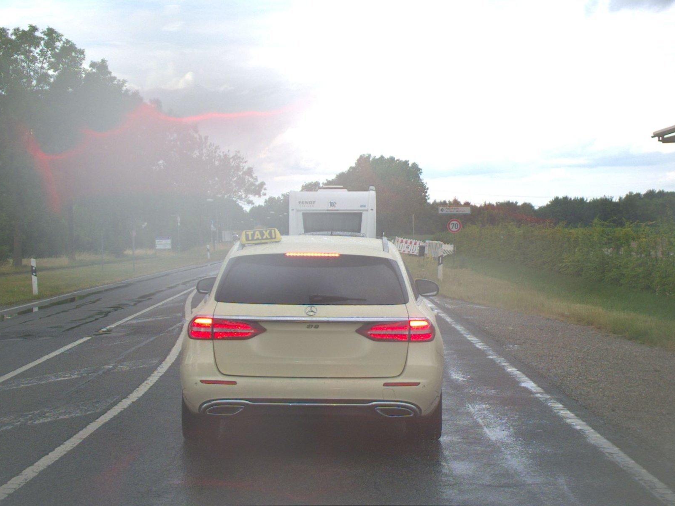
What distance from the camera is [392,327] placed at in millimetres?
9224

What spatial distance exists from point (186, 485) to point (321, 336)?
4.20 feet

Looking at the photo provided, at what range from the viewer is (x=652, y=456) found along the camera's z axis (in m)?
10.0

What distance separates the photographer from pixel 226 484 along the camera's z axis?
29.6 feet

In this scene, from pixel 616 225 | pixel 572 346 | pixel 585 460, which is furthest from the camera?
pixel 616 225

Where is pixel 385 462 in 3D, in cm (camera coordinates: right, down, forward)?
(31, 133, 923)

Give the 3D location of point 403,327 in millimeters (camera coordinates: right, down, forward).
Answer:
(416, 470, 9194)

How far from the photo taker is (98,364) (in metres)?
16.3

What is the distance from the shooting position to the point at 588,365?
55.8 feet

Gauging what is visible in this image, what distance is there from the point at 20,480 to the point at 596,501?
3393mm

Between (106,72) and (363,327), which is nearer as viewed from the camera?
(363,327)

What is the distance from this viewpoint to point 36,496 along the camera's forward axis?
8264 mm

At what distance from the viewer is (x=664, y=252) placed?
35563 mm

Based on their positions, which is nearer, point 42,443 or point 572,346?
point 42,443

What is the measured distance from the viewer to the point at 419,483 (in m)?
8.97

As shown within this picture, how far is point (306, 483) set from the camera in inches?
351

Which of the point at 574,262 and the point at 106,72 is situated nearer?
the point at 574,262

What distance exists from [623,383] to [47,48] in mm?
68250

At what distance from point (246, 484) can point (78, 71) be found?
7024cm

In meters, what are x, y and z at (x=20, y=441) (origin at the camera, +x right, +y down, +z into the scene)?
(-2.24, 1.32, 10.22)

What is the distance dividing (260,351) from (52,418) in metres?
3.18

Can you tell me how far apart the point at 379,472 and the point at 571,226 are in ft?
144

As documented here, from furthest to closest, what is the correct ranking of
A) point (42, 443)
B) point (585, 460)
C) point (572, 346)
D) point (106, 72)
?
1. point (106, 72)
2. point (572, 346)
3. point (42, 443)
4. point (585, 460)
